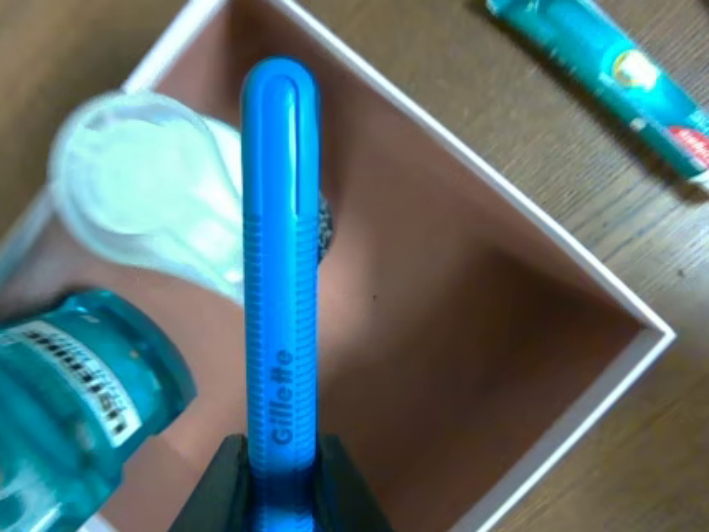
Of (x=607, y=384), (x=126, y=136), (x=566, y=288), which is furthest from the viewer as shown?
(x=566, y=288)

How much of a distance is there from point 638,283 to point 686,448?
0.279 ft

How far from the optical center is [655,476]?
28.3 cm

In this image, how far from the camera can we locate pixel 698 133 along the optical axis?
0.824 feet

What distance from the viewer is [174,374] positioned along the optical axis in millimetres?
249

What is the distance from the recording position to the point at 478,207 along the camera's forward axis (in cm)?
23.6

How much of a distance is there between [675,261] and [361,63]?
0.191m

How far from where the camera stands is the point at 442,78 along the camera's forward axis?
27.0 centimetres

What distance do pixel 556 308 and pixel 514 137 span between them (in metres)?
0.084

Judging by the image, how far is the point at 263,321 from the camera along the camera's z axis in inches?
2.84

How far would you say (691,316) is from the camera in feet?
0.913

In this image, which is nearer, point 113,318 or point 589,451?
point 113,318

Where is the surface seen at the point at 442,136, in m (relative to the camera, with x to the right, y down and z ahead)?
(0.028, -0.043, 0.181)

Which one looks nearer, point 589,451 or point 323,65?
point 323,65

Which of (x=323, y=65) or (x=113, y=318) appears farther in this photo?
(x=113, y=318)

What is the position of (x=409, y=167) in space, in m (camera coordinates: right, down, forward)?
(0.026, -0.048, 0.267)

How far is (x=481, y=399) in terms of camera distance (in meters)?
0.269

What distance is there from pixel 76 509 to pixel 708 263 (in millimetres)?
290

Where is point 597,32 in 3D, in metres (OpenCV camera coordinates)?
(0.107, -0.104, 0.253)

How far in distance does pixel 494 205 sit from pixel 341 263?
0.297ft

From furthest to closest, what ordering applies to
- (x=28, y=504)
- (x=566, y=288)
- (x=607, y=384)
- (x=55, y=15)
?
(x=55, y=15) → (x=566, y=288) → (x=607, y=384) → (x=28, y=504)

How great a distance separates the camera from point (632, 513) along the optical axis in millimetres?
284
